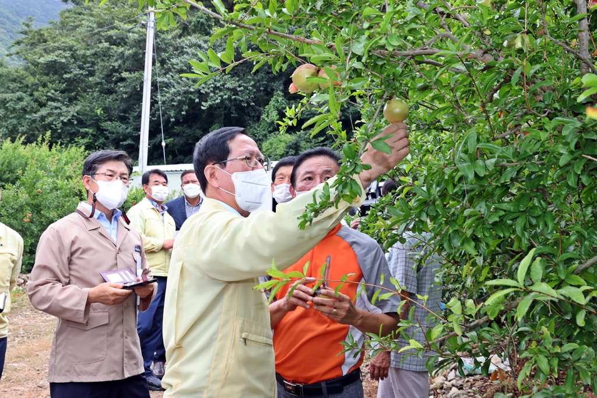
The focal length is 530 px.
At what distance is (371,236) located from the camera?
121 inches

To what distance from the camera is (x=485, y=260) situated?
182cm

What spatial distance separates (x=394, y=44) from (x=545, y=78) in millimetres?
502

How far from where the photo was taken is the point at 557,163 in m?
1.26

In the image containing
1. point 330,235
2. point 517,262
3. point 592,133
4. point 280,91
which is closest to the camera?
point 592,133

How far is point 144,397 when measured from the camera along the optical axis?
9.58 ft

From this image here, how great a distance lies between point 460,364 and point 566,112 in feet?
2.41

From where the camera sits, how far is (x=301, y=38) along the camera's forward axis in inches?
56.4

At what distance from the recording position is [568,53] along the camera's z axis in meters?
1.54

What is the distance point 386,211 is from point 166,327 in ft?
4.09

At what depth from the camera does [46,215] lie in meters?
9.64

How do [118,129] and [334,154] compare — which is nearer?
[334,154]

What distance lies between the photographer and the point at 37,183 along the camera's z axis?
980 centimetres

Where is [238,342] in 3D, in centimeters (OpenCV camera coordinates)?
(-21, 50, 184)

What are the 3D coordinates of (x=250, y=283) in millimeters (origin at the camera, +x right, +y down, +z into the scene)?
(-176, 311, 1938)

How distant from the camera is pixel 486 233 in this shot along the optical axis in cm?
132

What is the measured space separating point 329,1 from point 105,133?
2741 cm

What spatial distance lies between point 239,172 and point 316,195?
68 centimetres

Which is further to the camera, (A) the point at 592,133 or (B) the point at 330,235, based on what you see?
(B) the point at 330,235

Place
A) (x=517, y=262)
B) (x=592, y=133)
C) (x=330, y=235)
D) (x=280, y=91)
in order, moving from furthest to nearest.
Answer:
(x=280, y=91) → (x=330, y=235) → (x=517, y=262) → (x=592, y=133)

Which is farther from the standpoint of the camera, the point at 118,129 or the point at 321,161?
the point at 118,129

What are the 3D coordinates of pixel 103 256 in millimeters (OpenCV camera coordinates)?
(-1085, 320, 2943)

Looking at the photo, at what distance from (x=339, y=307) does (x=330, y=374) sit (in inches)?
19.0
